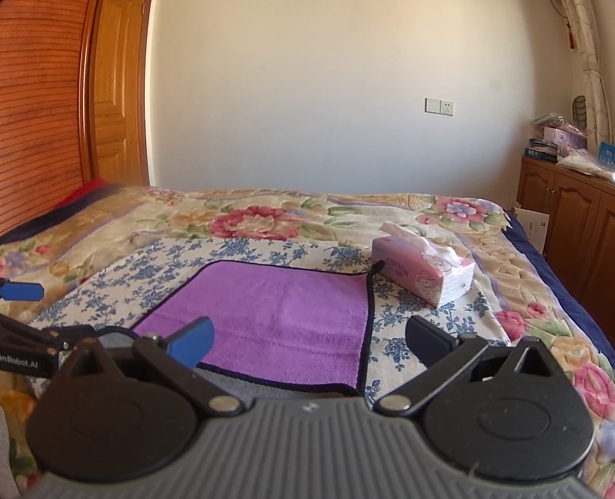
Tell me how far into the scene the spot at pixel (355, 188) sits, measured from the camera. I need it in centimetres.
about 165.4 centimetres

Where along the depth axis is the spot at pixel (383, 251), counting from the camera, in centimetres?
about 45.2 centimetres

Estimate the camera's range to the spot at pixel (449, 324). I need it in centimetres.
about 34.2 centimetres

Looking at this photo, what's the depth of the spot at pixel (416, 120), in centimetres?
about 143.1 centimetres

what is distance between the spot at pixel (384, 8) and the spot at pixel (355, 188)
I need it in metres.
about 1.134 metres

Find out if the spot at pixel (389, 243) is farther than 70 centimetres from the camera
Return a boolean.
false

